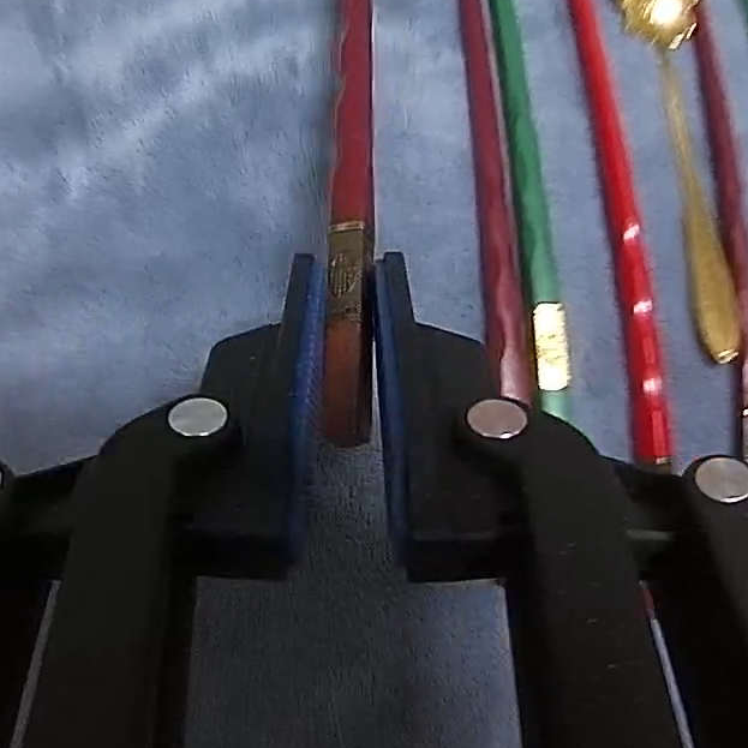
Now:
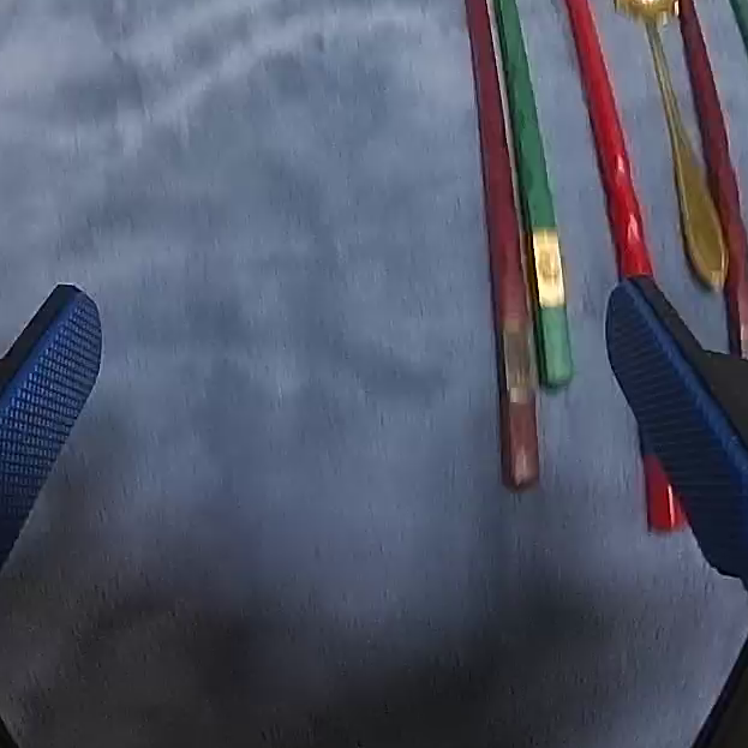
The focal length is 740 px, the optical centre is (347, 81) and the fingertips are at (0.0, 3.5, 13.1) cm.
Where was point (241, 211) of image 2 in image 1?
[204, 277]
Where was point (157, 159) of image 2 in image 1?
[106, 209]
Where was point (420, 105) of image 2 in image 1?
[409, 145]
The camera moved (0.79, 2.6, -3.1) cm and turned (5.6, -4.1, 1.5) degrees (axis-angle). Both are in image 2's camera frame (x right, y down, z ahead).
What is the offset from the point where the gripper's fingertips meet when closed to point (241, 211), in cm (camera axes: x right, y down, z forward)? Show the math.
Same point in image 1: (204, 277)
Lens distortion: small
With the camera's turn undone = (204, 277) rotated by (-5.6, 4.1, -1.5) degrees = (261, 357)
Parallax in y = 357 − 211 = 146 px
Pixels from centre = 357 − 81 = 276 px
Depth = (focal length × move down − pixels from centre × move ahead) / parallax = (740 × 2.6 − 276 × (-3.1)) / 146 = (1924 − (-855.6)) / 146 = 2779.6 / 146 = 19.0 cm
Right of the camera = (x − centre x) × depth / focal length = (241 − 347) × 19.0 / 740 = -2.7 cm
Down from the camera = (y − centre y) × depth / focal length = (211 − 81) × 19.0 / 740 = 3.3 cm
Offset = (right, down, depth) − fingertips = (-2.7, 3.3, 19.0) − (0.0, 3.5, 13.1) = (-2.7, -0.2, 5.9) cm
Between the fingers? no
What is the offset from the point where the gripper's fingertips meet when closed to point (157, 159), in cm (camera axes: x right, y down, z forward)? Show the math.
Same point in image 1: (106, 209)
Lens distortion: small
With the camera's turn undone = (106, 209) rotated by (-5.6, 4.1, -1.5) degrees = (163, 287)
Parallax in y = 287 − 159 = 128 px
Pixels from centre = 287 − 81 = 206 px
Depth = (focal length × move down − pixels from centre × move ahead) / parallax = (740 × 2.6 − 206 × (-3.1)) / 128 = (1924 − (-638.6)) / 128 = 2562.6 / 128 = 20.0 cm
Right of the camera = (x − centre x) × depth / focal length = (157 − 347) × 20.0 / 740 = -5.1 cm
Down from the camera = (y − centre y) × depth / focal length = (159 − 81) × 20.0 / 740 = 2.1 cm
Offset = (right, down, depth) − fingertips = (-5.1, 2.1, 20.0) − (0.0, 3.5, 13.1) = (-5.1, -1.4, 6.9) cm
Between the fingers? no
